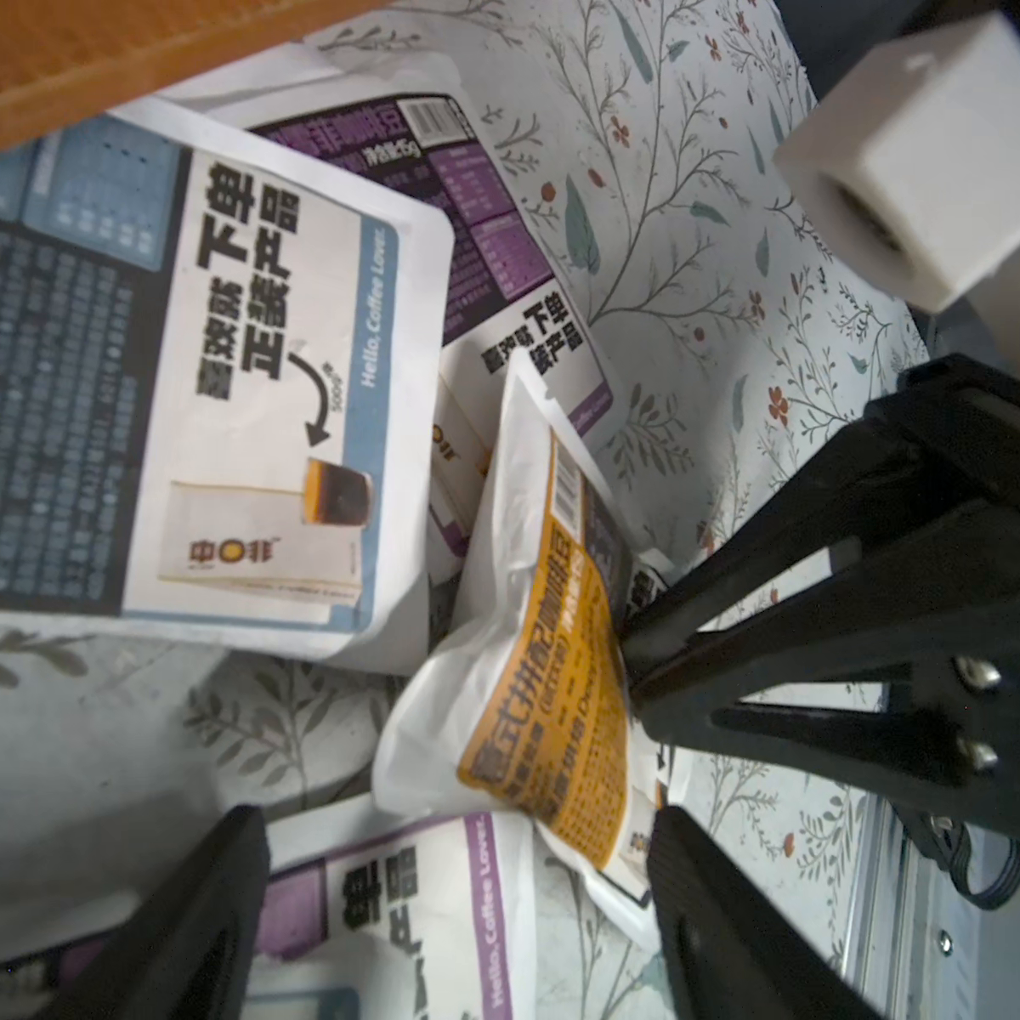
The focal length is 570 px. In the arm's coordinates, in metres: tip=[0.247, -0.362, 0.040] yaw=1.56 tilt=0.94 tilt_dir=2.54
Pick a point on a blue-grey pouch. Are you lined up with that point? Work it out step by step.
Blue-grey pouch: pixel (257, 398)
Going straight down, the gripper lands at: (413, 819)
Offset right in the image ≈ -0.036 m
Offset up in the image ≈ 0.068 m
Image right, in the arm's axes = (cos(yaw), sin(yaw)) = (cos(1.56), sin(1.56)) = (0.011, 1.000)
Image up, in the arm's axes = (-sin(yaw), cos(yaw)) = (-1.000, 0.011)
Move = offset right × image right + offset up × image up = -0.036 × (0.011, 1.000) + 0.068 × (-1.000, 0.011) = (-0.068, -0.035) m
Goal = tip + move = (0.247, -0.362) + (-0.068, -0.035) = (0.179, -0.397) m
Distance to move = √((-0.068)² + (-0.035)²) = 0.076 m
Lined up (within 0.02 m)? 0.076 ≥ 0.02, so no
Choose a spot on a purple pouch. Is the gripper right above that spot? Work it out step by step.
Purple pouch: pixel (416, 910)
Going straight down, the gripper lands at: (413, 819)
Offset right in the image ≈ 0.011 m
Offset up in the image ≈ -0.020 m
Image right, in the arm's axes = (cos(yaw), sin(yaw)) = (cos(1.56), sin(1.56)) = (0.011, 1.000)
Image up, in the arm's axes = (-sin(yaw), cos(yaw)) = (-1.000, 0.011)
Move = offset right × image right + offset up × image up = 0.011 × (0.011, 1.000) + (-0.020) × (-1.000, 0.011) = (0.020, 0.011) m
Goal = tip + move = (0.247, -0.362) + (0.020, 0.011) = (0.267, -0.351) m
Distance to move = √(0.020² + 0.011²) = 0.023 m
Lined up (within 0.02 m)? 0.023 ≥ 0.02, so no
